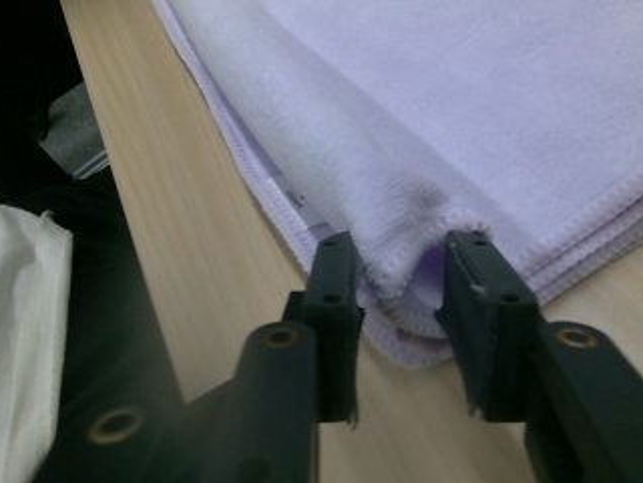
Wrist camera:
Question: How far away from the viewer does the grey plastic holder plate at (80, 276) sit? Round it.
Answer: I can't answer that: there isn't a grey plastic holder plate in the photo.

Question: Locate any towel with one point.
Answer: (541, 111)

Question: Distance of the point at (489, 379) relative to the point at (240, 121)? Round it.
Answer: 7 inches

